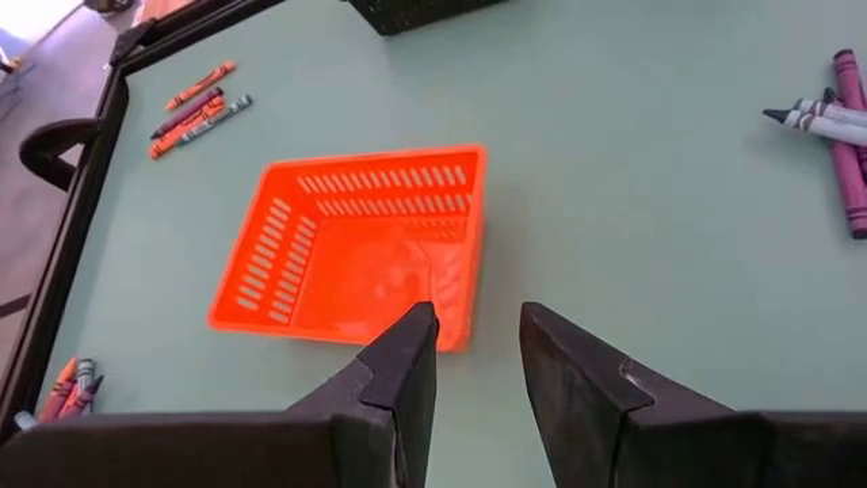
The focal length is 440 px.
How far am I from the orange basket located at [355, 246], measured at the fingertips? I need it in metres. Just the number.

0.208

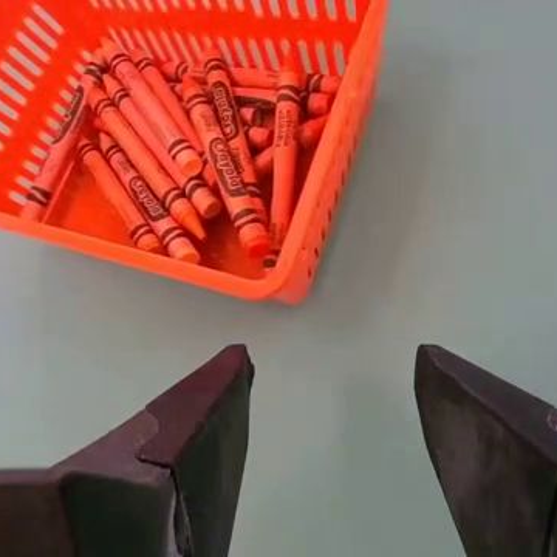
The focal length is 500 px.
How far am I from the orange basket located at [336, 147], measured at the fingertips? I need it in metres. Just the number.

0.060

